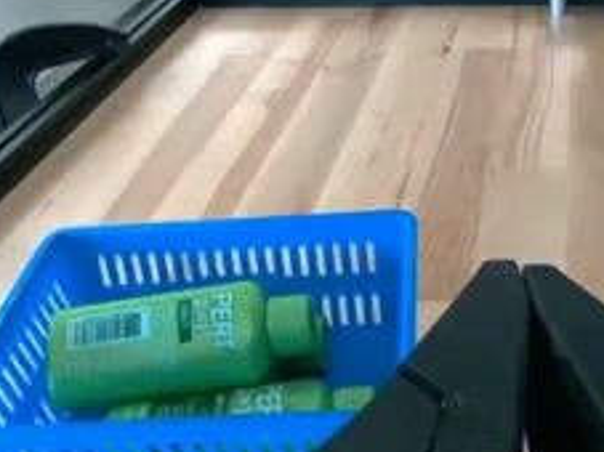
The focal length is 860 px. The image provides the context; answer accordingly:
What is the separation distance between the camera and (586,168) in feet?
1.547

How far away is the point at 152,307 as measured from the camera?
0.341 m

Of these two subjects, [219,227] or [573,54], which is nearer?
[219,227]

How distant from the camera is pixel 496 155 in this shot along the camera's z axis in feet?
1.634

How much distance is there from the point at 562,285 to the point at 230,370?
0.245m

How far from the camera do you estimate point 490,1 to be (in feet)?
2.310

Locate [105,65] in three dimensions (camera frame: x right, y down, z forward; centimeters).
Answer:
(-14.0, -11.8, 65.3)

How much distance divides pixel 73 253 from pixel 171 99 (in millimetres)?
268

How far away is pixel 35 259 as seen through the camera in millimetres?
366

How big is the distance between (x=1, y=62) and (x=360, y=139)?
273 millimetres

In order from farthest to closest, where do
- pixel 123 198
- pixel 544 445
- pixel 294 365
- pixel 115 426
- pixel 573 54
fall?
pixel 573 54
pixel 123 198
pixel 294 365
pixel 115 426
pixel 544 445

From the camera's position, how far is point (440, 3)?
720 mm

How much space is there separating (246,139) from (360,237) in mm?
217

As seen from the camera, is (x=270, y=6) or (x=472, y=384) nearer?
(x=472, y=384)

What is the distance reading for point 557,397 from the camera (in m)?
0.081

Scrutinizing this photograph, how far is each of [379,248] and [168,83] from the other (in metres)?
0.339

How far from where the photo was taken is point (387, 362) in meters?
0.363

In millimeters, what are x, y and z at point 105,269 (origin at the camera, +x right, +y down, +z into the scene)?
(-81, 18, 385)

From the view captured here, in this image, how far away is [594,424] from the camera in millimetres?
69

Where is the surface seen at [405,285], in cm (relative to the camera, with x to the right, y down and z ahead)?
(4.0, 2.3, 32.7)

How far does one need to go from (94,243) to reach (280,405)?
0.115 m

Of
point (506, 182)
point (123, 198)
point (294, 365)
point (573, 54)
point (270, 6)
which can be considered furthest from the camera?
point (270, 6)

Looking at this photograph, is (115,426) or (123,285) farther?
(123,285)
